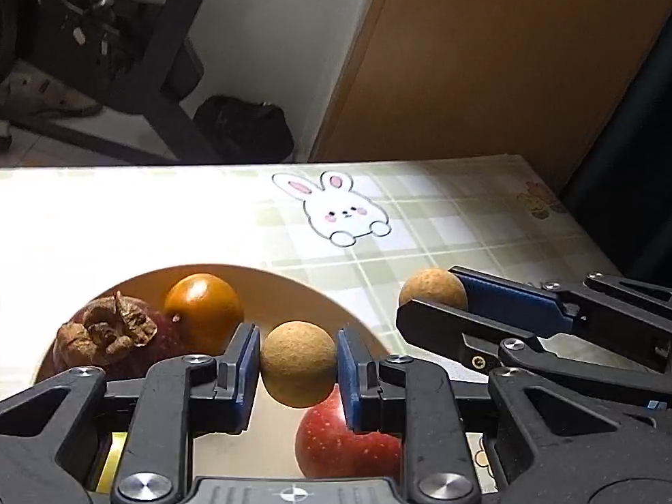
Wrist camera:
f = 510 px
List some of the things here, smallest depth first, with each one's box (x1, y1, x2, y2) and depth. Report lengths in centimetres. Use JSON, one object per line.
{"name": "yellow fruit", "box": [260, 321, 337, 408], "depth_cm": 14.3}
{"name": "red apple", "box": [295, 386, 401, 479], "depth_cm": 19.7}
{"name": "orange fruit", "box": [163, 273, 244, 355], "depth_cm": 24.5}
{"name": "beige round plate", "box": [36, 264, 386, 478], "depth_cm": 29.2}
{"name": "black bag", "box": [194, 95, 294, 164], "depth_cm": 113.8}

